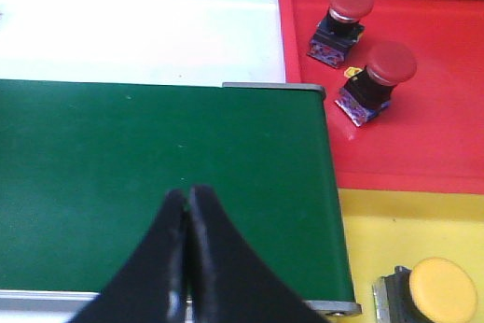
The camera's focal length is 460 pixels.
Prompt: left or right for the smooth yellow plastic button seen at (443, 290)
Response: right

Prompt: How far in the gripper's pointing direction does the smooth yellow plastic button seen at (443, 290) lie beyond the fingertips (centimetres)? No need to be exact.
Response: 11 cm

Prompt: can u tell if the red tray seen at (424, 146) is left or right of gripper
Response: right

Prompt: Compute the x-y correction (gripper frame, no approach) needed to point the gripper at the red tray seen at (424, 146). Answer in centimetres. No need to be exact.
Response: right 20 cm, down 11 cm

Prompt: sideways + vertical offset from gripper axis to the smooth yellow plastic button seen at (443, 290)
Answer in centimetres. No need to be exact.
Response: right 14 cm, down 13 cm

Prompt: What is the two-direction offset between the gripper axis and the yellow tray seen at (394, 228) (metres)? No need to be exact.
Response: right 0.16 m, down 0.15 m

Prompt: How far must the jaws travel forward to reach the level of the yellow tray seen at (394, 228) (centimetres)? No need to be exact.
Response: 21 cm

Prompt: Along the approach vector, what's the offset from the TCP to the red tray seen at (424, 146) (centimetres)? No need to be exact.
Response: 26 cm

